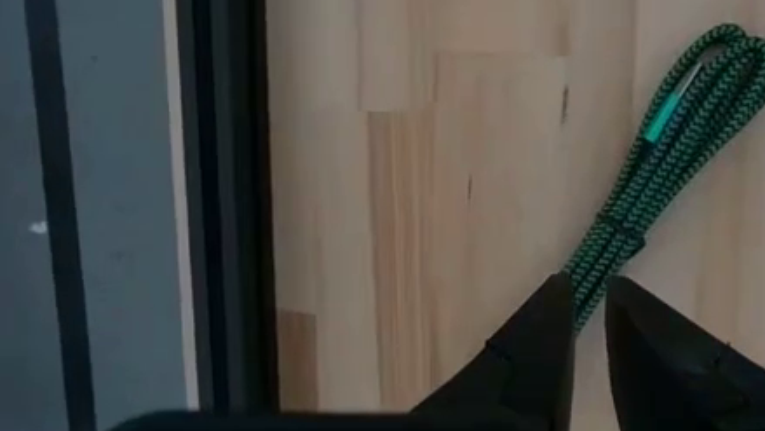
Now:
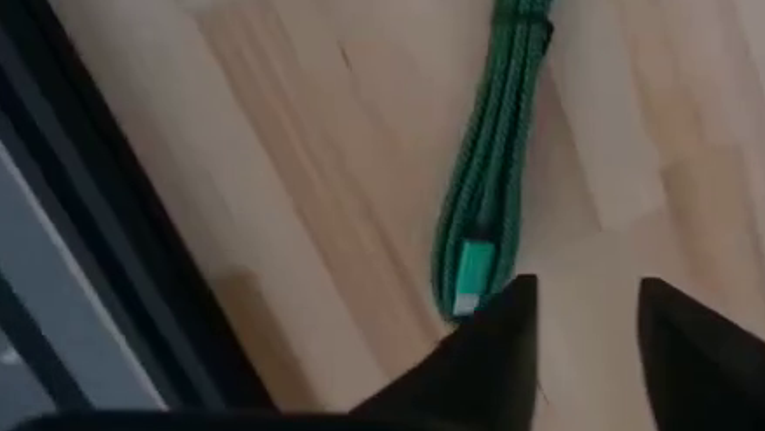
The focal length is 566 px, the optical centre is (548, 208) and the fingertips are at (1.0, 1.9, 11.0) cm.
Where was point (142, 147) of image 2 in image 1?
[278, 197]
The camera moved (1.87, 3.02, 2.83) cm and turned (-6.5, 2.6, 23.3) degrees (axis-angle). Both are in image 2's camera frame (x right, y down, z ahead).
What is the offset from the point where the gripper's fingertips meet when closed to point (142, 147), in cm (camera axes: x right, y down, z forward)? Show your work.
Match in image 1: (278, 197)
Lens distortion: small
Without the rotation = (278, 197) rotated by (6.5, -2.6, -23.3) degrees = (252, 249)
Parallax in x = 252 - 142 = 110 px
Pixels from centre = 252 - 548 = -296 px
Depth = (focal length * move right - pixels from centre * move ahead) / parallax = (566 * 1.87 - (-296) * 2.83) / 110 = (1058.42 - (-837.68)) / 110 = 1896.1 / 110 = 17.2 cm
Right of the camera ~ -12.5 cm
Down from the camera ~ -1.9 cm
Offset = (right, down, depth) - fingertips = (-12.5, -1.9, 17.2) - (1.0, 1.9, 11.0) = (-13.5, -3.8, 6.2) cm
Between the fingers? no
